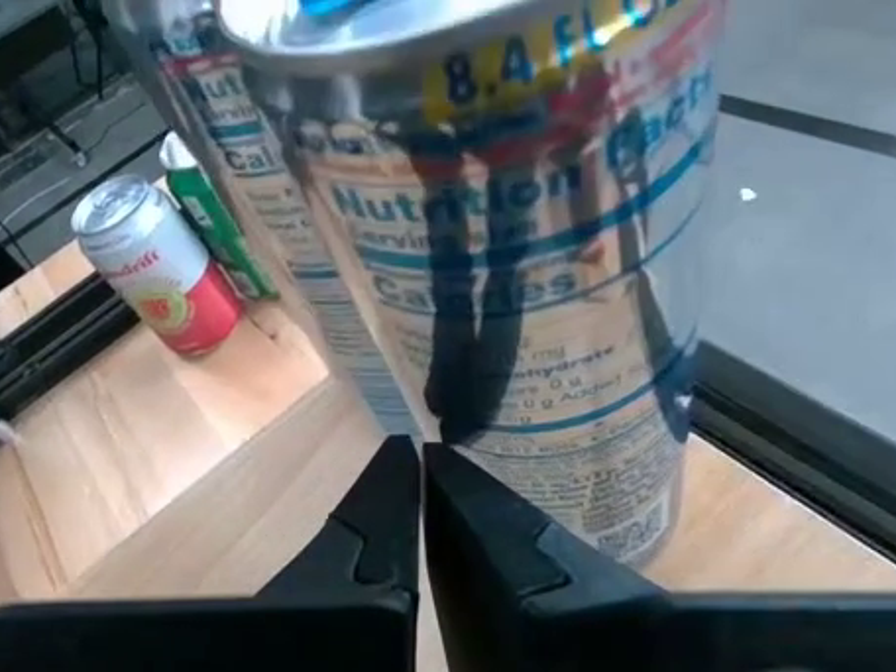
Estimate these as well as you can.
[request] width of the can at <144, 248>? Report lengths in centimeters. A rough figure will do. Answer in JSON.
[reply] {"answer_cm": 6}
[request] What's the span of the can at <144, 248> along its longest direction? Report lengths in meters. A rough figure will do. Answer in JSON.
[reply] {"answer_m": 0.13}
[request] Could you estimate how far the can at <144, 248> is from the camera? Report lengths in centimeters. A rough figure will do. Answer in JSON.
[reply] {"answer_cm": 40}
